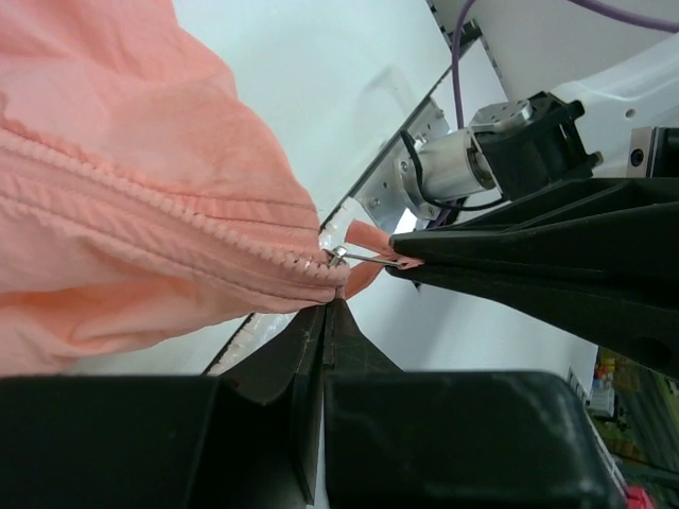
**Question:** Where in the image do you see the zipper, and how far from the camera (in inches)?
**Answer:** (180, 207), 5 in

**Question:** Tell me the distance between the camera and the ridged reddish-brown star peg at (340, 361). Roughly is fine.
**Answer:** I don't see the ridged reddish-brown star peg anywhere in the frame.

